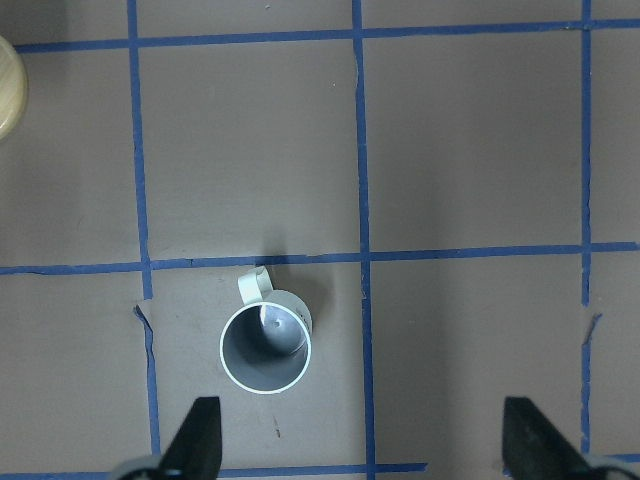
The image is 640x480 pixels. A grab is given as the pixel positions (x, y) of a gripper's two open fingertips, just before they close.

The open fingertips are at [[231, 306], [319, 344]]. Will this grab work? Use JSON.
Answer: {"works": true}

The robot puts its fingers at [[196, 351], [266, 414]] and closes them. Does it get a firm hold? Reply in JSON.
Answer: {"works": false, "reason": "slips"}

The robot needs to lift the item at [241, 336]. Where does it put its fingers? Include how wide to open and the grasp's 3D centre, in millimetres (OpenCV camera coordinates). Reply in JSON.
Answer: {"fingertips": [[225, 321], [312, 359]], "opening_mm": 90, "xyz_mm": [-50, 93, 440]}

